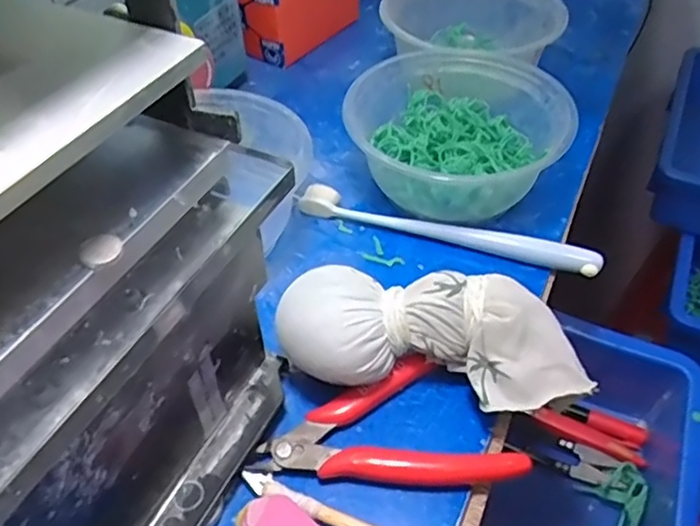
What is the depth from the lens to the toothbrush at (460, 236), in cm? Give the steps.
Edge pixels: (302, 197), (604, 263)
Physical span across the line of sight ≈ 18.8 cm
Span in pixels = √((604 − 302)² + (263 − 197)²) = 309 px
Focal length ≈ 620 px
Distance from the camera = focal length × physical span / span in pixels = 620 × 18.8 / 309 = 37.7 cm
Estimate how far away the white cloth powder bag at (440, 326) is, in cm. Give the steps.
Edge pixels: (275, 327), (576, 352)
Physical span across the line of sight ≈ 14.5 cm
Span in pixels = √((576 − 275)² + (352 − 327)²) = 302 px
Distance from the camera = focal length × physical span / span in pixels = 620 × 14.5 / 302 = 29.8 cm
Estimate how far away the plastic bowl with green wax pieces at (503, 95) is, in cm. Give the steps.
Edge pixels: (343, 124), (579, 124)
Physical span across the line of sight ≈ 15.0 cm
Span in pixels = 579 − 343 = 236 px
Distance from the camera = focal length × physical span / span in pixels = 620 × 15.0 / 236 = 39.4 cm
